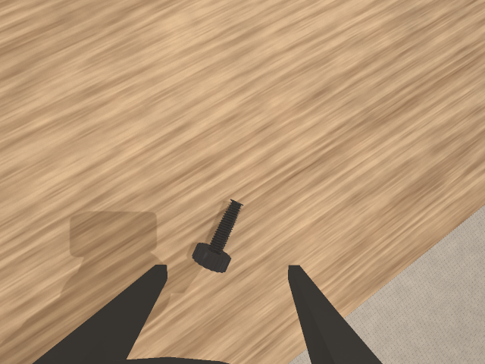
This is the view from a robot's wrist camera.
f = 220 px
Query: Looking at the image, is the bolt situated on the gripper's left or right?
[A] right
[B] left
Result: [B] left
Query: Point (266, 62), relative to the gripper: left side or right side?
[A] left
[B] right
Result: [B] right
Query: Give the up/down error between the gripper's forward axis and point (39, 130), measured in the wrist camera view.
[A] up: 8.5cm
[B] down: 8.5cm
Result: [A] up: 8.5cm
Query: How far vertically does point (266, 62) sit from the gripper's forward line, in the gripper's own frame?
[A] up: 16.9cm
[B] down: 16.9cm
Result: [A] up: 16.9cm
